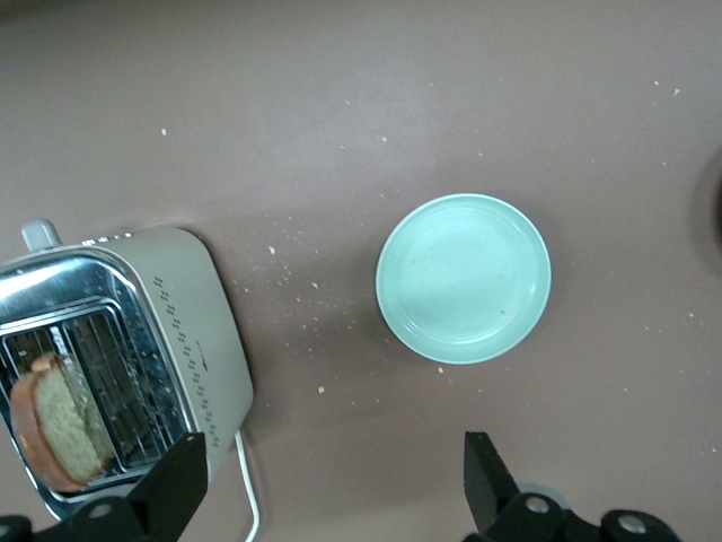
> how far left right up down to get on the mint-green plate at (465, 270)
right 128 millimetres, up 38 millimetres
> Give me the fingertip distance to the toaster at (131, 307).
approx. 255 millimetres
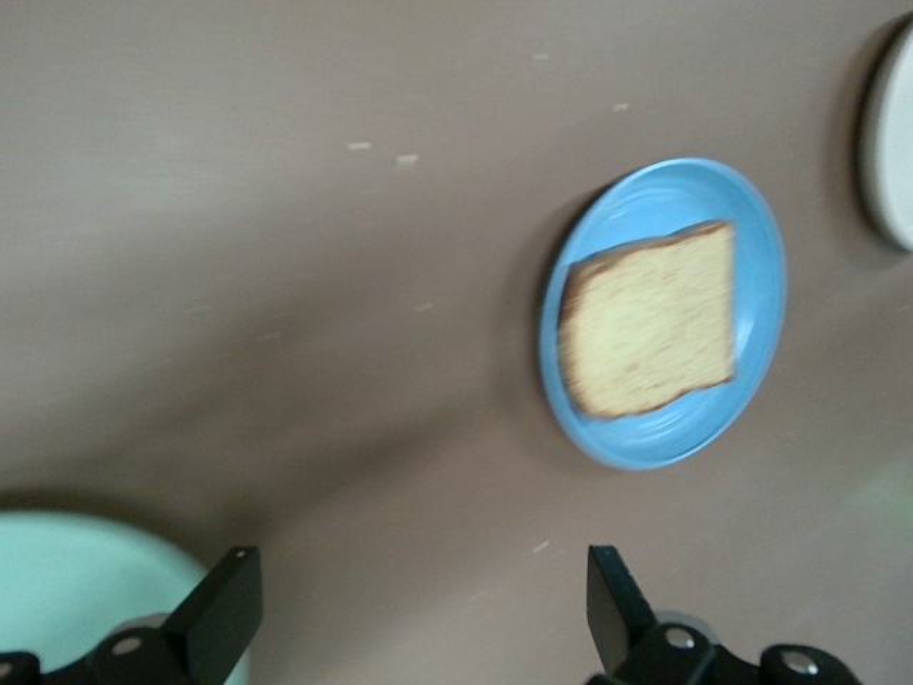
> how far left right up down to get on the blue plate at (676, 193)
right 148 millimetres, up 145 millimetres
